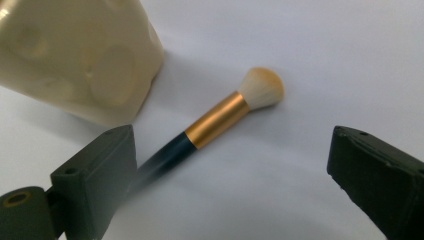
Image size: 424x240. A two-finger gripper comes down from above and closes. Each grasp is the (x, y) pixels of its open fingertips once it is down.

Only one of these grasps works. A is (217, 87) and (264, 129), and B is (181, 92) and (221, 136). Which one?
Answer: A

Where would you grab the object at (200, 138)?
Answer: [[193, 103], [250, 140]]

